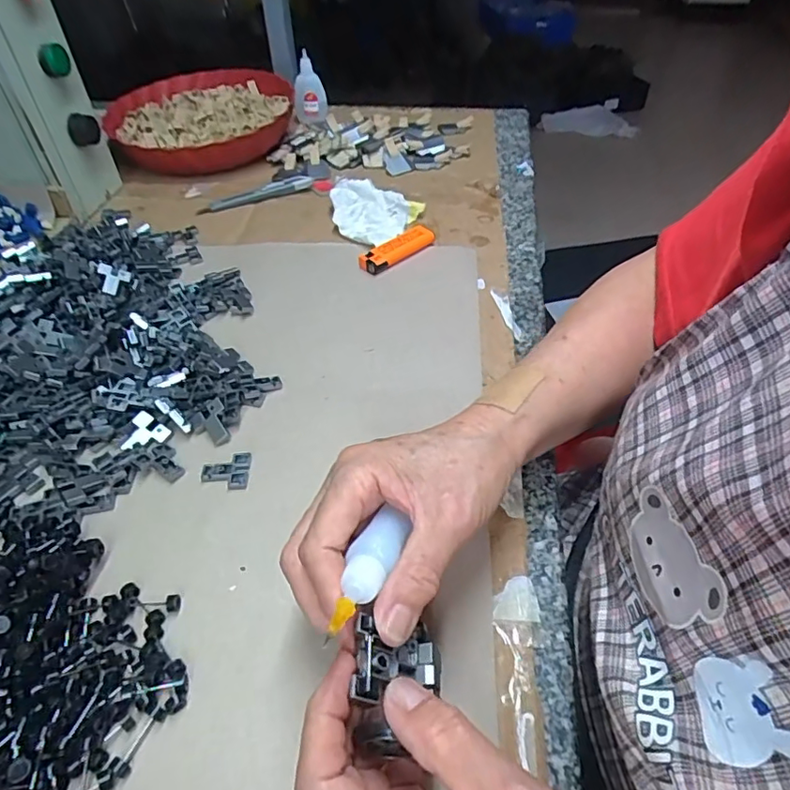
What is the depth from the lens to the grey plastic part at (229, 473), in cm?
35.8
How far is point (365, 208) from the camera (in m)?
0.563
